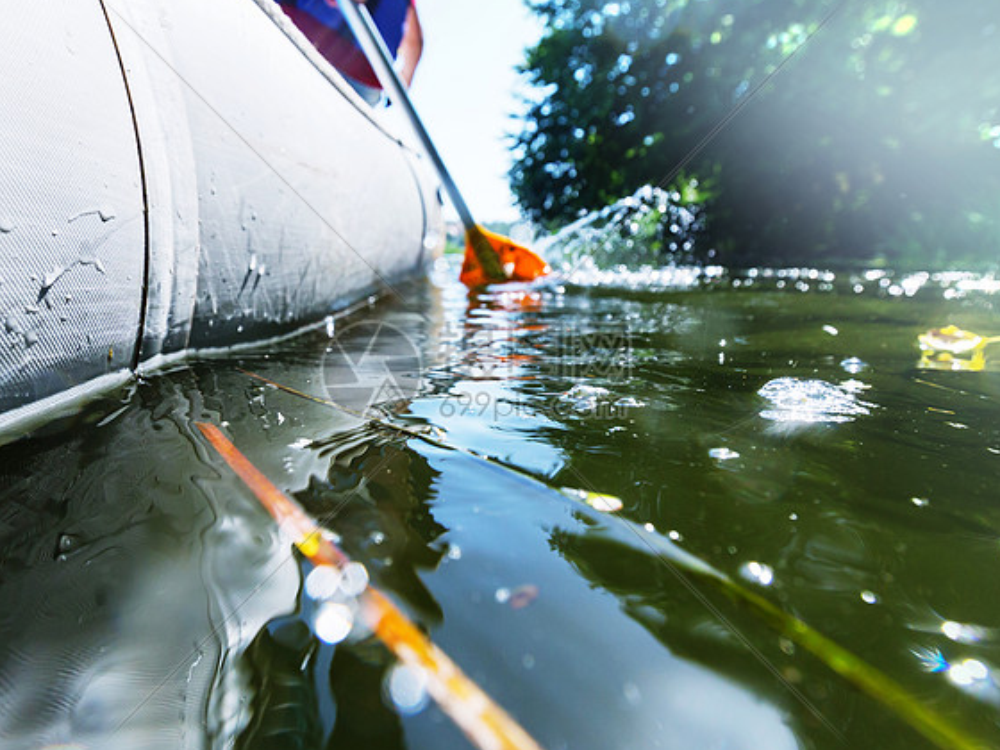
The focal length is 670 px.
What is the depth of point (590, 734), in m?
0.206
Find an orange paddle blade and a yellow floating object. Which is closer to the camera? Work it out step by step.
Orange paddle blade: at (506, 259), depth ≈ 130.6 cm
Yellow floating object: at (956, 349), depth ≈ 57.8 cm
Comparison: 57.8 < 130.6
Closer: yellow floating object
